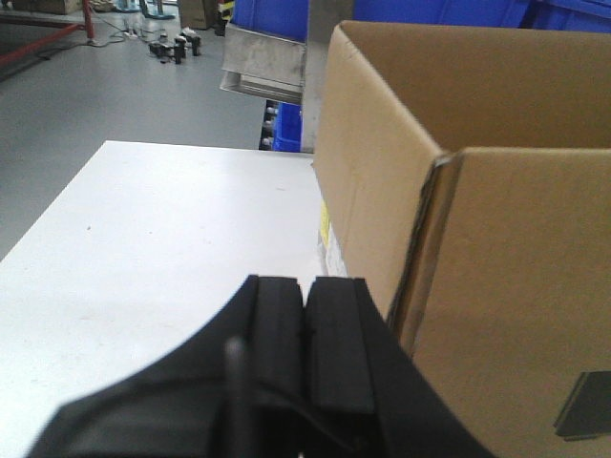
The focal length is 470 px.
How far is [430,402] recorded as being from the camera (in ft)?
0.235

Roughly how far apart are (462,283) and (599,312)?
0.253 ft

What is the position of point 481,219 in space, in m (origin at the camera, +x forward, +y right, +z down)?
(0.206, 0.081, 0.006)

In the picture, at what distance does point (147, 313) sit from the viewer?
45.9cm

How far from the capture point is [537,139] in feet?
1.640

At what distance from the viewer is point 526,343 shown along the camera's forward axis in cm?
24.6

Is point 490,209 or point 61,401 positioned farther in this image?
point 61,401

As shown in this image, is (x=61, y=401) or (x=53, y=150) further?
(x=53, y=150)

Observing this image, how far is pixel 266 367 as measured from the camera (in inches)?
3.08

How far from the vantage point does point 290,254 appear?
0.560 m

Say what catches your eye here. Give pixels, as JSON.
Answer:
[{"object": "grey concrete floor", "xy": [124, 85]}]

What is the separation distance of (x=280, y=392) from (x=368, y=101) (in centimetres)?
25.0

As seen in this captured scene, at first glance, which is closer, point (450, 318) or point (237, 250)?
point (450, 318)

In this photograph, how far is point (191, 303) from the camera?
18.71 inches

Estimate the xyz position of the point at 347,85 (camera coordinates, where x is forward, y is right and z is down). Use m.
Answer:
(0.353, 0.040, -0.091)

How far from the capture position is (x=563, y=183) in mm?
200

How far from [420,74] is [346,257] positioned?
0.217 meters
